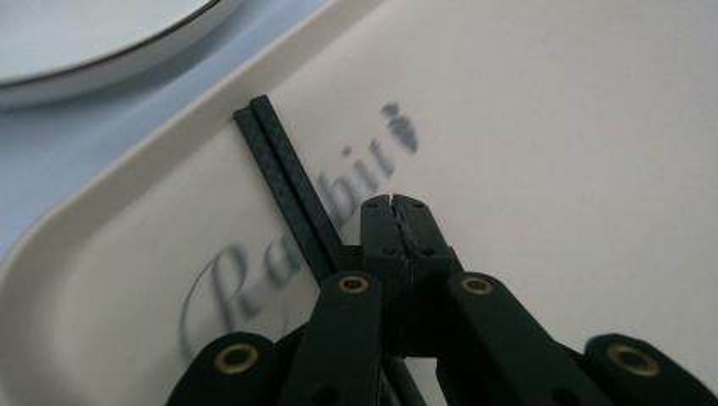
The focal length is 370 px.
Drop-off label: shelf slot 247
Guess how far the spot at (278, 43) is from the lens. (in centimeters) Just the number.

12.2

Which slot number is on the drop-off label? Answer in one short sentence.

The drop-off label says slot 247.

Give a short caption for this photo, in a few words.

Robot gripper over black sticks on a tray

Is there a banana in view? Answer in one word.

No

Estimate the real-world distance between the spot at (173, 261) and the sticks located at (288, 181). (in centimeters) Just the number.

4.1

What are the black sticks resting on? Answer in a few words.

A cream-coloured tray

